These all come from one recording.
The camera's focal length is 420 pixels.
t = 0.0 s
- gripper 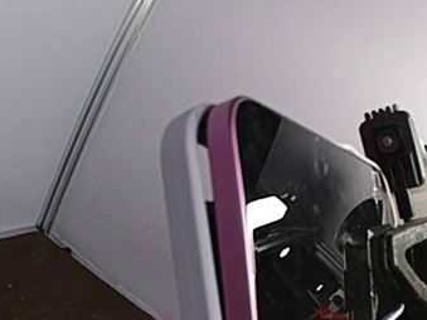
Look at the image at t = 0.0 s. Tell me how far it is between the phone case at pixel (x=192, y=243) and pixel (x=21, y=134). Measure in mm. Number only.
785
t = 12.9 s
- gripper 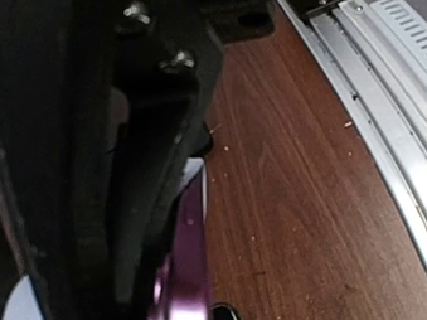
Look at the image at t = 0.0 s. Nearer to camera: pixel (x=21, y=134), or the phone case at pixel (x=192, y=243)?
phone case at pixel (x=192, y=243)
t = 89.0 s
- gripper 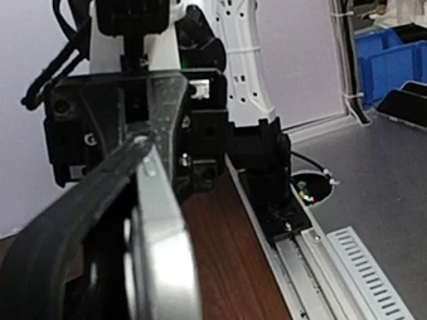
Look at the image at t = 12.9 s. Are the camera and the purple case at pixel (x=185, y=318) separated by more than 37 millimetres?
yes
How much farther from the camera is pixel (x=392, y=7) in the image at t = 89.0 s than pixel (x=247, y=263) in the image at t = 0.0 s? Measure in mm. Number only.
1315
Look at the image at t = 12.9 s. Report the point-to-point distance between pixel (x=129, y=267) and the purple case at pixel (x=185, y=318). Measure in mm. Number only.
16
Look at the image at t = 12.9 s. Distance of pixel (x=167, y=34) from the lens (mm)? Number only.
73
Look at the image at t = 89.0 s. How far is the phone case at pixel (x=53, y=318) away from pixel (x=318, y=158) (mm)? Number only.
728
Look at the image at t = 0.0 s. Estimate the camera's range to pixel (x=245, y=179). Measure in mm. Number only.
93
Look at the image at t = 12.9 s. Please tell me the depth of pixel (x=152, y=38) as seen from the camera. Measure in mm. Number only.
71
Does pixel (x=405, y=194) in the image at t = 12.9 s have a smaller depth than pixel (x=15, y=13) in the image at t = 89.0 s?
yes
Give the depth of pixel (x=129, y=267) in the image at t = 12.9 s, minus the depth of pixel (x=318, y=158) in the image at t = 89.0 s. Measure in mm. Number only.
-679
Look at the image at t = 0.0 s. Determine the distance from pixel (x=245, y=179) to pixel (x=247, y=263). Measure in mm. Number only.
19
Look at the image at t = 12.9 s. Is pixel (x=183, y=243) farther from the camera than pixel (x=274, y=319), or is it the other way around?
pixel (x=274, y=319)
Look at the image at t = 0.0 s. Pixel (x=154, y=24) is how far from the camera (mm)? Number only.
900
